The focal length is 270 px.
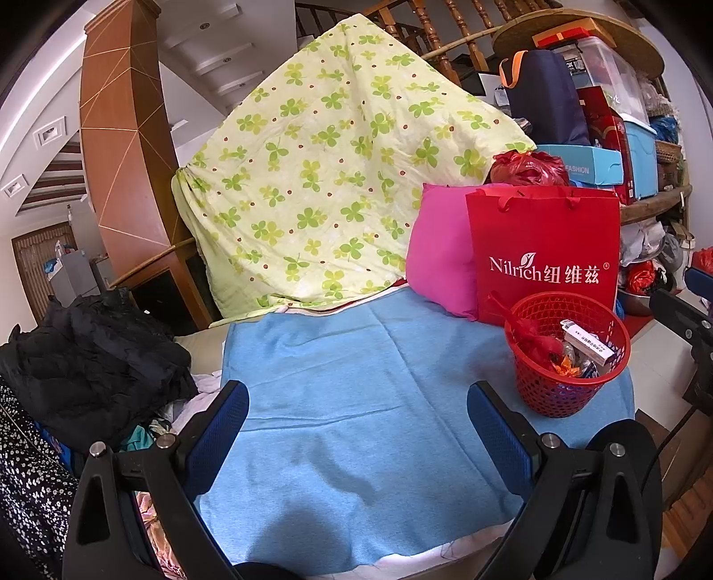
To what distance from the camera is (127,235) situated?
867mm

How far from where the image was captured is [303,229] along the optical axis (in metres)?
1.158

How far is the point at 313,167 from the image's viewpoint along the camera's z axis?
1092 mm

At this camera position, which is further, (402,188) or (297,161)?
(297,161)

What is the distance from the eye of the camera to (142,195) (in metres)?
0.824

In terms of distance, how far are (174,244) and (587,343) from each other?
1356 millimetres

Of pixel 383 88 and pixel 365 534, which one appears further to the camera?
pixel 383 88

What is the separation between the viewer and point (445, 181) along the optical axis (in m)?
0.830

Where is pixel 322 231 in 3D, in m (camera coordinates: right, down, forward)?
(-0.144, -0.326, 1.172)

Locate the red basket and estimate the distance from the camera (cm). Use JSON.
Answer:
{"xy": [541, 393], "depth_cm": 34.2}

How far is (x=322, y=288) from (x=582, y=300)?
0.900 m

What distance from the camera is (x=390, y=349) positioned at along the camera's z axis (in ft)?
2.248

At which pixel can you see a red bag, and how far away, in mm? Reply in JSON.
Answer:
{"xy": [545, 250], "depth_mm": 419}

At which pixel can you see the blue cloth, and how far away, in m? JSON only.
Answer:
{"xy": [356, 402], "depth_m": 0.552}

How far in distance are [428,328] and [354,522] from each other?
0.520 m

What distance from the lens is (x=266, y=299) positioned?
119.4 centimetres

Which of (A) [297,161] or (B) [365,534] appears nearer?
(B) [365,534]

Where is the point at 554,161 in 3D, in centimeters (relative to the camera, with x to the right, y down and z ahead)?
(51.2, -37.3, 49.1)

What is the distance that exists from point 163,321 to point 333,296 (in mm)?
818

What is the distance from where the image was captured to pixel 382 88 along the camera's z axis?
2.761ft
